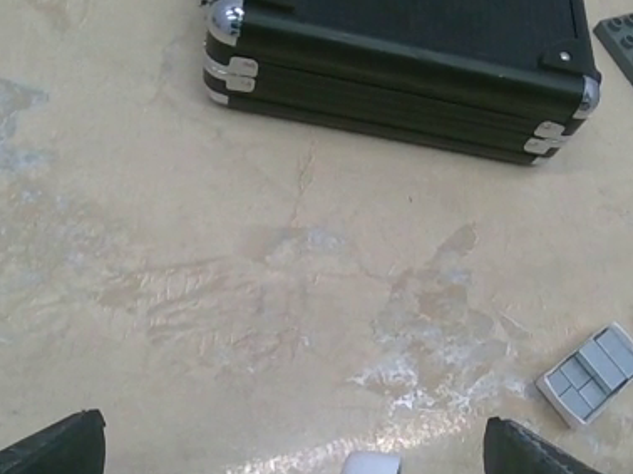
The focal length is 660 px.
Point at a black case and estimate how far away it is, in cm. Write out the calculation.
Location: (431, 32)
Edges: (206, 41), (590, 41)
Apparent size = 590 - 206 = 384 px
Physical size ≈ 20.4 cm
Distance from the camera = focal length × physical size / apparent size = 660 × 20.4 / 384 = 35.1 cm
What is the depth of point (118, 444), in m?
0.275
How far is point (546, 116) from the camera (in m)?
0.345
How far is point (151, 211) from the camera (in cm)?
32.1
